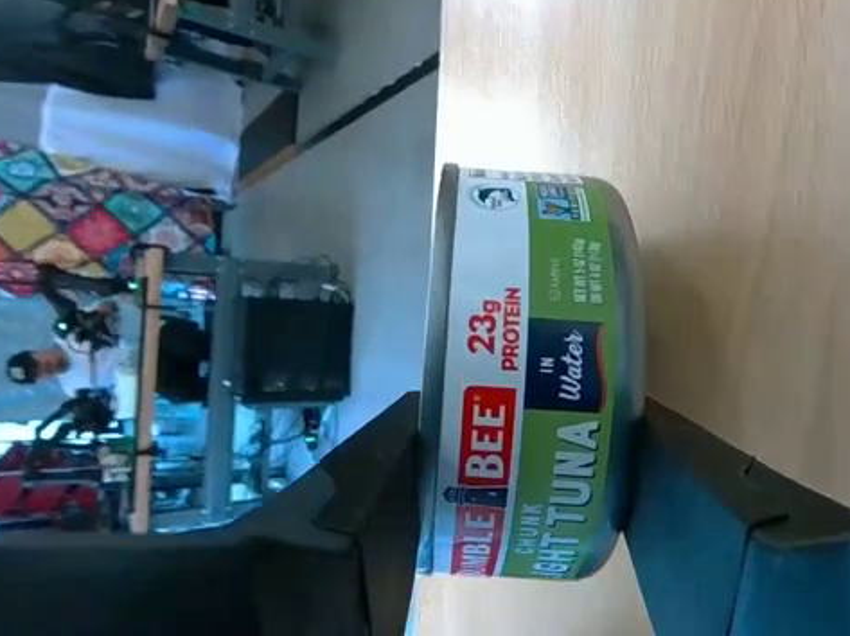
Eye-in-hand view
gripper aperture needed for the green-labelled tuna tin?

~3.3 centimeters

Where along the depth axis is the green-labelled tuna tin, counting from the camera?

~8.6 centimeters

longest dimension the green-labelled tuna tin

~7.0 centimeters

